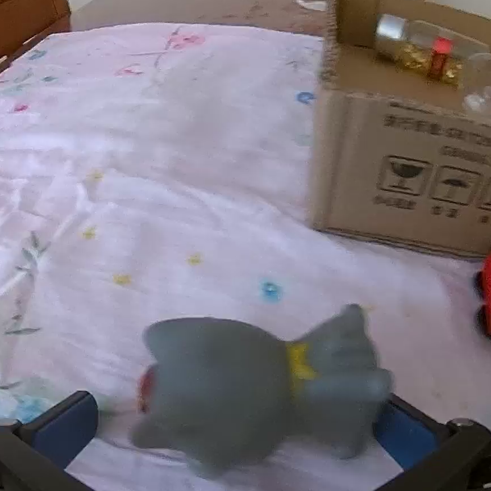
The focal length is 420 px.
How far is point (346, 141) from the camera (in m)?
0.16
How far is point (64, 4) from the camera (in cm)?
45.4
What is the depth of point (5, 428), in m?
0.09
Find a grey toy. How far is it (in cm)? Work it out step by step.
Location: (226, 389)
Edge pixels: (140, 402), (391, 381)
Apparent size = sqrt((391 - 140)**2 + (402 - 381)**2) = 252 px
True size ~ 7.7 cm
Distance = focal length * true size / apparent size = 420 * 7.7 / 252 = 12.8 cm
